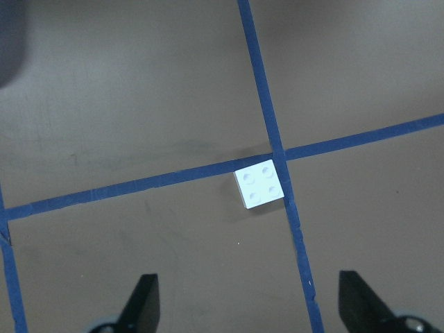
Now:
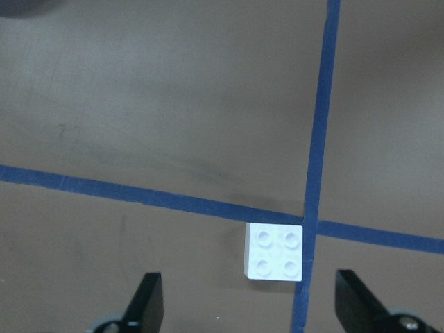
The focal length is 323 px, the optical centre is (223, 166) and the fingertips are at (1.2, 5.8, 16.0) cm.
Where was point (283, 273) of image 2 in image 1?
[270, 196]
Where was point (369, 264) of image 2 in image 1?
[331, 167]
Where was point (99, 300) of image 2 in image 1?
[153, 262]
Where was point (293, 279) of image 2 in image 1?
[278, 197]
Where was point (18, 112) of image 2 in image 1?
[37, 158]
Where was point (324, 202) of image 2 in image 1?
[284, 135]
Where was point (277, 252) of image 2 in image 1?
[260, 183]
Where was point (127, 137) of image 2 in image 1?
[123, 145]
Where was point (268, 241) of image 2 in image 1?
[251, 179]
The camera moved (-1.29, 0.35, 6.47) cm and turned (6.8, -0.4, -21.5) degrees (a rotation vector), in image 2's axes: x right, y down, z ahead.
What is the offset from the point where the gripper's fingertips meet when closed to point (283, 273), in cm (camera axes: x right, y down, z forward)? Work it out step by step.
In image 1: (270, 196)
Lens distortion: small
Without the rotation = (270, 196) rotated by (-6.8, 0.4, 21.5) degrees = (251, 250)
Disparity in x = 251 - 283 = -32 px
Pixels from centre = 251 - 223 = 28 px
Depth = (focal length * move right - pixels from centre * move ahead) / disparity = (323 * (-1.29) - 28 * 6.47) / (-32) = (-416.67 - 181.16) / (-32) = -597.83 / (-32) = 18.7 cm
Right of the camera = (x - centre x) * depth / focal length = (283 - 223) * 18.7 / 323 = 3.5 cm
Down from the camera = (y - centre y) * depth / focal length = (273 - 166) * 18.7 / 323 = 6.2 cm
From the fingertips = (right, down, depth) - fingertips = (3.5, 6.2, 18.7) - (1.2, 5.8, 16.0) = (2.3, 0.4, 2.7) cm
Would the fingertips close on that exact spot? no
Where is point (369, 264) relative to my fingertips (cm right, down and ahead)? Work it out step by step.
In image 1: (331, 167)
Lens distortion: small
Without the rotation = (331, 167) rotated by (-6.8, 0.4, 21.5) degrees = (320, 245)
Disparity in x = 320 - 369 = -49 px
Pixels from centre = 320 - 223 = 97 px
Depth = (focal length * move right - pixels from centre * move ahead) / disparity = (323 * (-1.29) - 97 * 6.47) / (-49) = (-416.67 - 627.59) / (-49) = -1044.26 / (-49) = 21.3 cm
Right of the camera = (x - centre x) * depth / focal length = (369 - 223) * 21.3 / 323 = 9.6 cm
Down from the camera = (y - centre y) * depth / focal length = (264 - 166) * 21.3 / 323 = 6.5 cm
From the fingertips = (right, down, depth) - fingertips = (9.6, 6.5, 21.3) - (1.2, 5.8, 16.0) = (8.4, 0.7, 5.3) cm
Would the fingertips close on that exact spot? no
